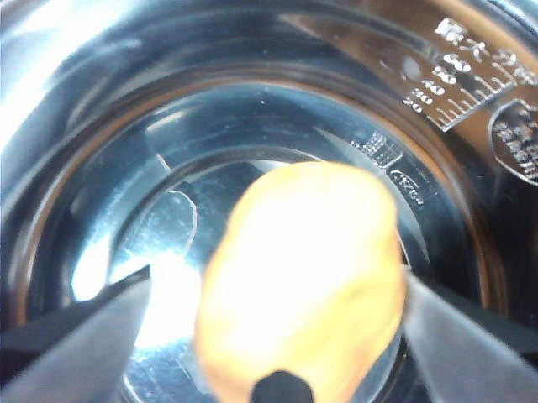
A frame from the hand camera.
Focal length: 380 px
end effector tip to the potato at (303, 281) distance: 3.7 centimeters
